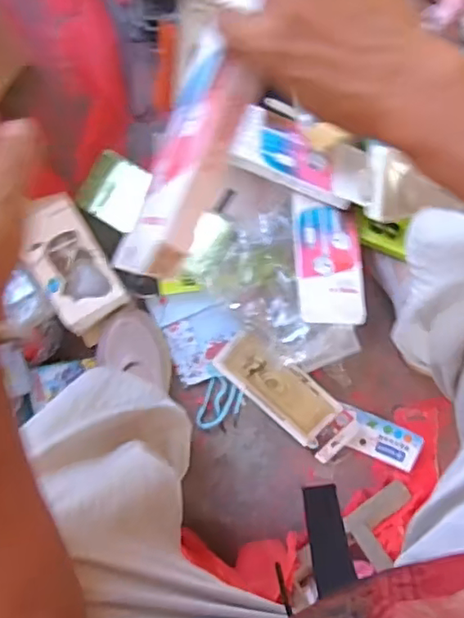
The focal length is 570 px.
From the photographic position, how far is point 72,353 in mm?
805

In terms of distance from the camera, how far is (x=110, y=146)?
788 mm

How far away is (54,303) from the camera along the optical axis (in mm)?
728

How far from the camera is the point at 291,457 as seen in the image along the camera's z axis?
2.513ft

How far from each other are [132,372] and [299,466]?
26.1 centimetres

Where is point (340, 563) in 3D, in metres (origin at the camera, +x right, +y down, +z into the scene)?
(0.079, 0.187, 0.389)

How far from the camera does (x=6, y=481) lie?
279 millimetres

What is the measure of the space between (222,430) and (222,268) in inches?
8.82

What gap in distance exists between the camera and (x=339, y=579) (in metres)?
0.376

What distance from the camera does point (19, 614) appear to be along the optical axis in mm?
268

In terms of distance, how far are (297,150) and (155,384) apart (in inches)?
13.06

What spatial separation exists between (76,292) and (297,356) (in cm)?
28.2

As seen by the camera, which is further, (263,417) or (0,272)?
(263,417)

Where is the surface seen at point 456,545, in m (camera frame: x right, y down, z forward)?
(0.165, 0.174, 0.385)

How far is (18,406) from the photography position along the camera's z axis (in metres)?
0.735

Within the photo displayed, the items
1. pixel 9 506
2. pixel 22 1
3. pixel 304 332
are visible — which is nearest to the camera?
pixel 9 506

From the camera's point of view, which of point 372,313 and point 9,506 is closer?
point 9,506

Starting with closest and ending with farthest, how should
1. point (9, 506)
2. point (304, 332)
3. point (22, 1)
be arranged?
point (9, 506), point (304, 332), point (22, 1)

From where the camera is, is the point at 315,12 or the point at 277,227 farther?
the point at 277,227

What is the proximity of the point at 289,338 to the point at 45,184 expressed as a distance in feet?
1.269

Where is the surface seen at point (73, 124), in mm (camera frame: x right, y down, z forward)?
(-197, -225, 795)

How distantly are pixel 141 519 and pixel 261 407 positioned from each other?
1.210 ft

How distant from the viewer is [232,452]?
2.556 ft
